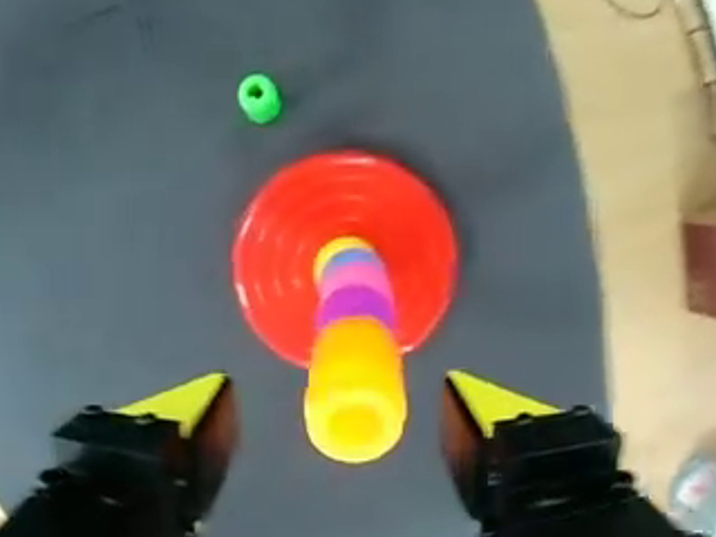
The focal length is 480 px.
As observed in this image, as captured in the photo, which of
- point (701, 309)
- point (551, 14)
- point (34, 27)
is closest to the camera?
point (34, 27)

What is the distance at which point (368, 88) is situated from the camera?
0.35 m

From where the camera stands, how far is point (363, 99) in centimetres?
35.1

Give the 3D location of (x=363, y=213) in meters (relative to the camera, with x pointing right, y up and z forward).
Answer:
(0.004, 0.040, 0.347)

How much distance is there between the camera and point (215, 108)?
1.122 feet

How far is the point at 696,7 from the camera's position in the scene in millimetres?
1046

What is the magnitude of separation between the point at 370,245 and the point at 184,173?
0.510ft

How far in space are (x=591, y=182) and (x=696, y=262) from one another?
44.1 centimetres

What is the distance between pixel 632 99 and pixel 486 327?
1068mm

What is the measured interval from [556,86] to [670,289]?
1164 millimetres

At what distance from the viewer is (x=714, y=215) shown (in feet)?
3.56

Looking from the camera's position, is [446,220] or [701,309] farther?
[701,309]

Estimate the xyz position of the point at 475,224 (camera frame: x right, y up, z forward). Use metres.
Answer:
(0.096, 0.035, 0.379)

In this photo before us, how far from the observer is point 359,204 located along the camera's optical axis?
34.6 cm

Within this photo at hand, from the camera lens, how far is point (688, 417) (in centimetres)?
131.9

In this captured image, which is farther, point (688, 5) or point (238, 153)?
point (688, 5)

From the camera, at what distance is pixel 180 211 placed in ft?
1.16

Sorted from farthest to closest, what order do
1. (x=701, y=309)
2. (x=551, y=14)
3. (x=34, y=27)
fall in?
(x=701, y=309), (x=551, y=14), (x=34, y=27)

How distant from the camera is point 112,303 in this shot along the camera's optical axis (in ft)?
1.19

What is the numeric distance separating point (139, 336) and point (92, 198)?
0.403 feet

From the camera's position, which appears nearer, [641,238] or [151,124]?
[151,124]

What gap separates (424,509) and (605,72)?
3.779 feet

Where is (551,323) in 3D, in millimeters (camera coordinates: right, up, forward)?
(174, -53, 403)
